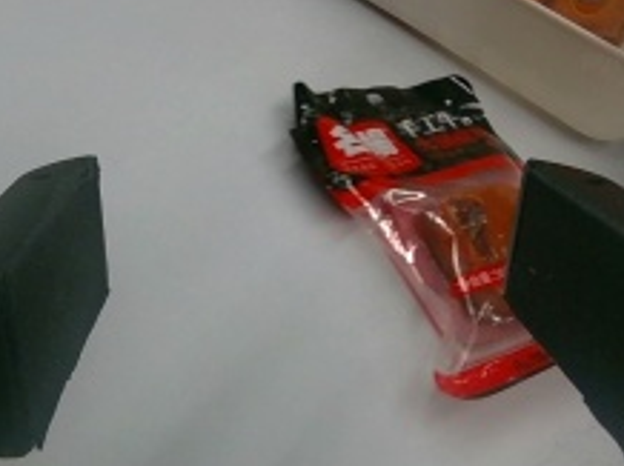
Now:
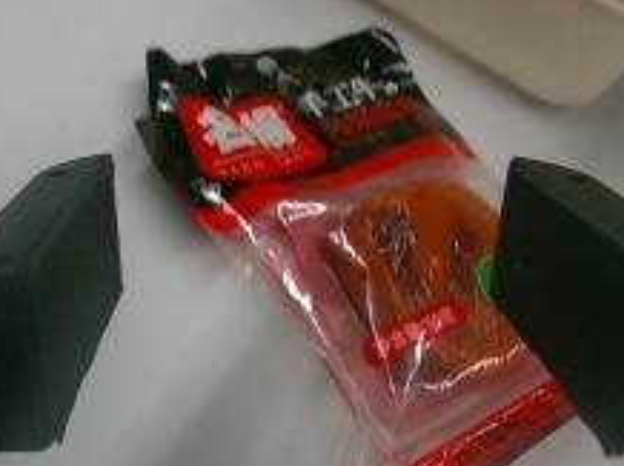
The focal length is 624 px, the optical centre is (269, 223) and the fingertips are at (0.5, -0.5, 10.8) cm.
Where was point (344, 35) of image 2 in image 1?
[432, 80]
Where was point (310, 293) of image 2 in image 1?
[412, 250]
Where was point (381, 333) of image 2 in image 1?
[463, 276]
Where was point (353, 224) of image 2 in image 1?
[443, 207]
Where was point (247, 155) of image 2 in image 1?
[364, 159]
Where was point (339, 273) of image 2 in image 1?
[428, 240]
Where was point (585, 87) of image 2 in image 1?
[620, 127]
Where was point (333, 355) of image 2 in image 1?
[427, 292]
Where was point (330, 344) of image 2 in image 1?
[425, 284]
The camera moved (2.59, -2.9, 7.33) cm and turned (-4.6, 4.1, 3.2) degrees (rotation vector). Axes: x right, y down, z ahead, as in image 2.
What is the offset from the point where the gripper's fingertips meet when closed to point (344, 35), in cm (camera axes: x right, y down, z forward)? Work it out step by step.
In image 1: (432, 80)
Lens distortion: small
Without the rotation = (432, 80) rotated by (4.6, -4.1, -3.2) degrees = (379, 21)
Parallax in x = 379 - 344 = 35 px
Pixels from centre = 379 - 269 = 110 px
Depth = (focal length × move right - pixels from centre × move ahead) / parallax = (624 × 2.59 - 110 × 7.33) / 35 = (1616.16 - 806.3) / 35 = 809.86 / 35 = 23.1 cm
Right of the camera = (x - centre x) × depth / focal length = (344 - 269) × 23.1 / 624 = 2.8 cm
Down from the camera = (y - centre y) × depth / focal length = (35 - 223) × 23.1 / 624 = -7.0 cm
Offset = (right, down, depth) - fingertips = (2.8, -7.0, 23.1) - (0.5, -0.5, 10.8) = (2.3, -6.5, 12.3) cm
If I closed now, would that point be between the fingertips? no
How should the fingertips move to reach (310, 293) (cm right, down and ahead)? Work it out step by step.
In image 1: (412, 250)
Lens distortion: small
Without the rotation = (412, 250) rotated by (4.6, -4.1, -3.2) degrees = (366, 193)
Parallax in y = 193 - 293 = -100 px
Pixels from centre = 193 - 223 = -30 px
Depth = (focal length × move down - pixels from centre × move ahead) / parallax = (624 × (-2.9) - (-30) × 7.33) / (-100) = (-1809.6 - (-219.9)) / (-100) = -1589.7 / (-100) = 15.9 cm
Right of the camera = (x - centre x) × depth / focal length = (310 - 269) × 15.9 / 624 = 1.0 cm
Down from the camera = (y - centre y) × depth / focal length = (293 - 223) × 15.9 / 624 = 1.8 cm
Offset = (right, down, depth) - fingertips = (1.0, 1.8, 15.9) - (0.5, -0.5, 10.8) = (0.5, 2.3, 5.1) cm
If I closed now, would that point be between the fingertips? no
